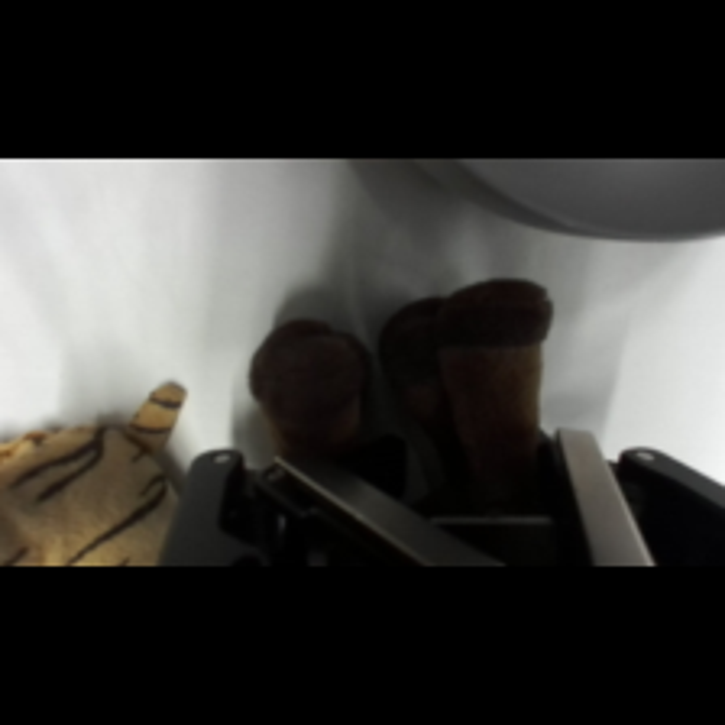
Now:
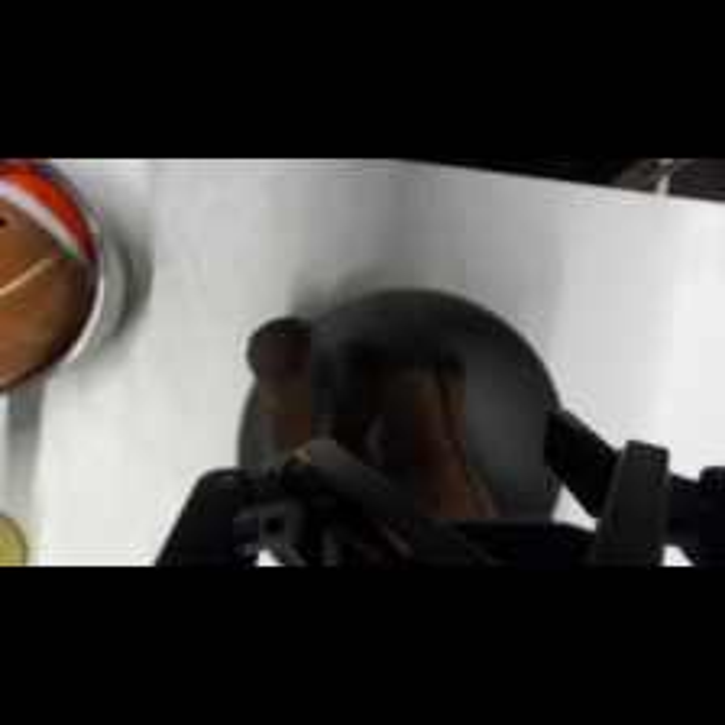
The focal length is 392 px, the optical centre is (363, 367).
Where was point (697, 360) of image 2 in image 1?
out of view
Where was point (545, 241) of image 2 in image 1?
out of view
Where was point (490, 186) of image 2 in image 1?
out of view
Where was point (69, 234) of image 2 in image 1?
out of view
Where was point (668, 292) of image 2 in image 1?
out of view
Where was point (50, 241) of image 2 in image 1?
out of view
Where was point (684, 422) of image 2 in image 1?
out of view
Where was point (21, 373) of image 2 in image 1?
out of view
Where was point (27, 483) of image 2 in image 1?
out of view
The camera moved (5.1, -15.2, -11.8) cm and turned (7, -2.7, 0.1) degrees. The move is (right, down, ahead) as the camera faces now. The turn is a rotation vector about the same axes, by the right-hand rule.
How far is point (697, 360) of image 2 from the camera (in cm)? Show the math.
Same point in image 1: out of view, so can't triangulate
Depth by eye ≈ 27.5 cm
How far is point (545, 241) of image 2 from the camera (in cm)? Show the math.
Same point in image 1: out of view, so can't triangulate
Depth by eye ≈ 26.2 cm
